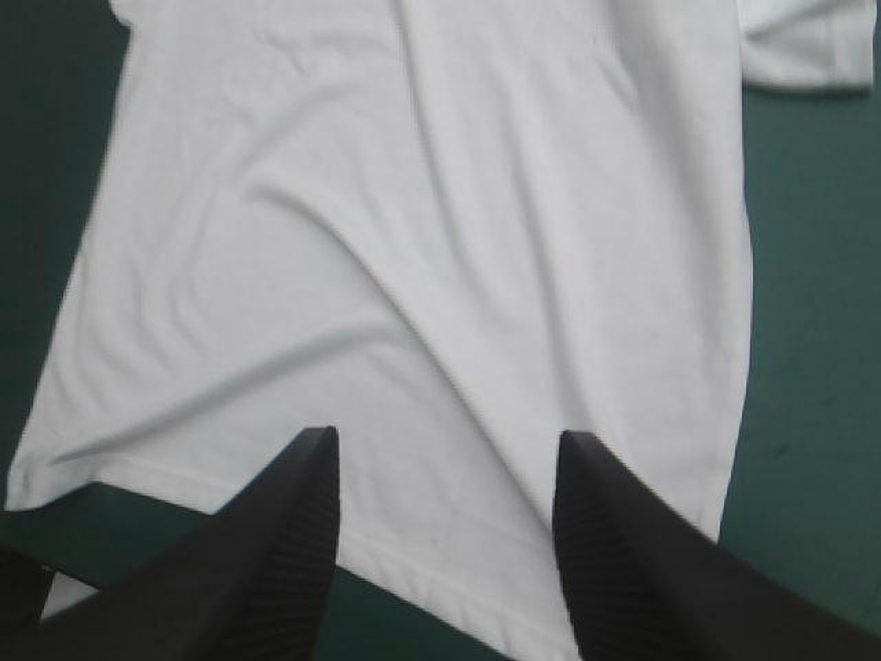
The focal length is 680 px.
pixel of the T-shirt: column 415, row 207
